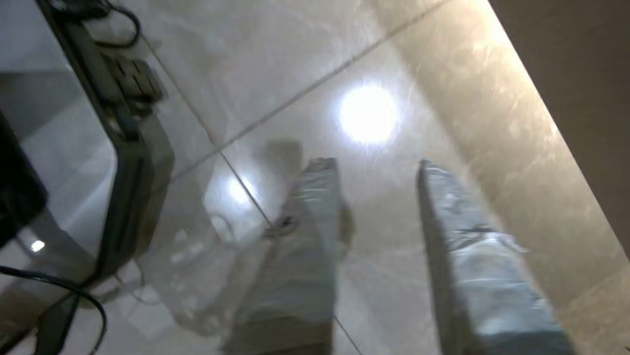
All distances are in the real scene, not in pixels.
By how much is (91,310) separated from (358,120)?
1.846ft

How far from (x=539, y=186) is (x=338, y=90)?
1.234 feet

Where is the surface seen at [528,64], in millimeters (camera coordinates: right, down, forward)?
(236, -126, 431)

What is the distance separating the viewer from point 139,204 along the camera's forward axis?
51.5cm

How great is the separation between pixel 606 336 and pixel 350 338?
1.329 ft

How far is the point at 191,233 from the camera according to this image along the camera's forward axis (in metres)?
0.685

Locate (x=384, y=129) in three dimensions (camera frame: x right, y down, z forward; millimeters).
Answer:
(113, -78, 652)

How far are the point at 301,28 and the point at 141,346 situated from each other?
60.8 cm

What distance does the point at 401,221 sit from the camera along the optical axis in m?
0.666

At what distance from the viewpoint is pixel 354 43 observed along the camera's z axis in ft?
2.099

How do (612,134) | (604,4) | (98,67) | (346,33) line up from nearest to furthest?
1. (604,4)
2. (612,134)
3. (98,67)
4. (346,33)

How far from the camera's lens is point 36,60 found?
0.424m

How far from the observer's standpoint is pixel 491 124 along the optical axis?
0.645m

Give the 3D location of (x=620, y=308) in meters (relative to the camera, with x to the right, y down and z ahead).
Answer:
(0.493, 0.210, 0.597)

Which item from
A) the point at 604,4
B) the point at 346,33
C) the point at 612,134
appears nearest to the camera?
the point at 604,4

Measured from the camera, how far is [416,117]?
648 mm

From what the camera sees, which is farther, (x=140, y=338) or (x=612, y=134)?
(x=140, y=338)

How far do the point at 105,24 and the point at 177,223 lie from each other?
328 mm

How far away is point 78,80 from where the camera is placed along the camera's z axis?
425 millimetres

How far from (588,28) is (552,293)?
523mm

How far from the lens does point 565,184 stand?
2.139ft

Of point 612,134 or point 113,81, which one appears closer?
point 612,134

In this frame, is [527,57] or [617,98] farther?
[527,57]
